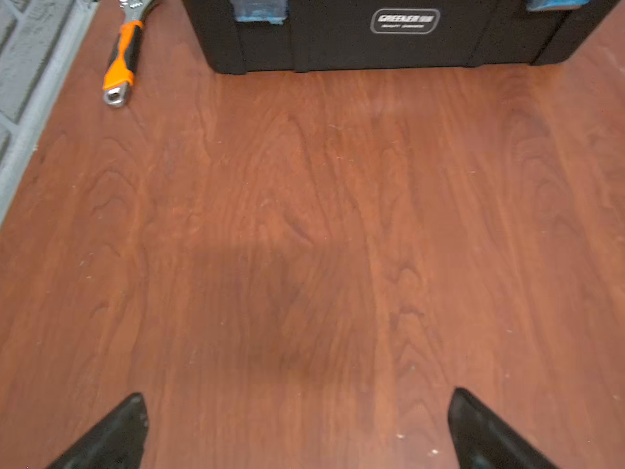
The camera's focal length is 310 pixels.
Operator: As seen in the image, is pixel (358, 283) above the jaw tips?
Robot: Yes.
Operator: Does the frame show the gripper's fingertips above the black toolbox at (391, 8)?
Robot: No.
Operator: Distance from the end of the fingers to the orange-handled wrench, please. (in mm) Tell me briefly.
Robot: The orange-handled wrench sits 431 mm from the gripper's fingertips.
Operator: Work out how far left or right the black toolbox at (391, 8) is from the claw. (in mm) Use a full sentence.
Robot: Laterally, the black toolbox lies away from the gripper tips by 82 mm right.
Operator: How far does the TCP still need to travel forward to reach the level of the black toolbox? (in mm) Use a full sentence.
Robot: Measured along the approach axis, the fingertips are short of the black toolbox by 270 mm.
